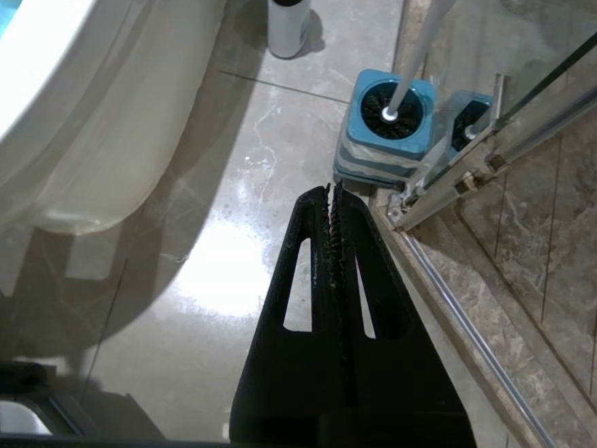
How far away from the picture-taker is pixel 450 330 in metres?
0.64

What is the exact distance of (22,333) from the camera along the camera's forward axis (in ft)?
2.02

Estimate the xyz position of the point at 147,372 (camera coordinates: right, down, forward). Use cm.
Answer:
(-21.6, 21.1, 61.4)

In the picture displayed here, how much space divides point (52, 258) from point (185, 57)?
356 mm

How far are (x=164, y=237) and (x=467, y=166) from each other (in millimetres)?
440

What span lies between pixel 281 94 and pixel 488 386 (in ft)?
1.77

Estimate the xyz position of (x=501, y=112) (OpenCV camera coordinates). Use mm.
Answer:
(164, -90, 360)

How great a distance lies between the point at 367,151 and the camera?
55.4 cm

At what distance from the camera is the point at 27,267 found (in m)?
0.64

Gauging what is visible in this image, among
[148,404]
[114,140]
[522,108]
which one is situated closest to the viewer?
[522,108]

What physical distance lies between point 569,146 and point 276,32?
51.0 centimetres

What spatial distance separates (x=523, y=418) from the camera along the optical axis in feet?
1.97

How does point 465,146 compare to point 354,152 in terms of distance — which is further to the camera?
point 354,152

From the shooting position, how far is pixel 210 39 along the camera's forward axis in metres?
0.71

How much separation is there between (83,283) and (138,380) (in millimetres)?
165

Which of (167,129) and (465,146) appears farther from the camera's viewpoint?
(167,129)

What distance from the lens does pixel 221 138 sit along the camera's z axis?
69.8cm

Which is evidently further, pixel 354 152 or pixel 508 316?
pixel 508 316

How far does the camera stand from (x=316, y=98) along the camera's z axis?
73.0 cm

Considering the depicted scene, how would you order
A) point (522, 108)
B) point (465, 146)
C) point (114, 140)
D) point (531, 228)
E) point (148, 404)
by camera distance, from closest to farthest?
point (522, 108), point (465, 146), point (114, 140), point (148, 404), point (531, 228)

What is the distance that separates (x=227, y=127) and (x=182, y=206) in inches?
5.79

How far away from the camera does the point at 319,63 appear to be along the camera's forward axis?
0.74 metres

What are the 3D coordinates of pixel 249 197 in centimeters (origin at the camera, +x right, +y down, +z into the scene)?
(-7.9, -4.1, 68.2)
